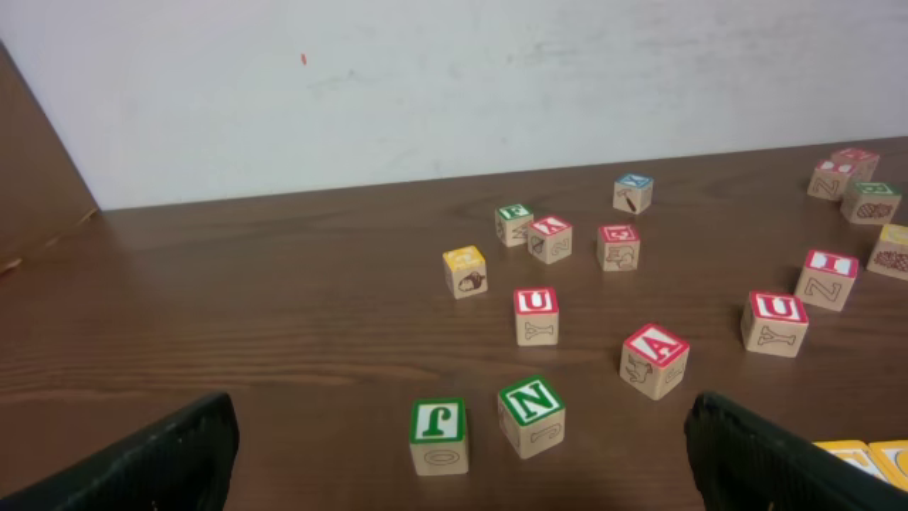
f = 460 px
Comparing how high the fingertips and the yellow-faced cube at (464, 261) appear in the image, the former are lower.
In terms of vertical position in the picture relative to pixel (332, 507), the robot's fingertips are further up.
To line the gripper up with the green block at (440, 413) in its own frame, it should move 0.009 meters to the left and 0.123 meters down.
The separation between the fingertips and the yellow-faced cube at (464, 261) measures 0.295 meters.
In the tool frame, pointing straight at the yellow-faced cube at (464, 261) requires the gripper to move down.
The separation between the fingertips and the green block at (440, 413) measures 0.176 meters.
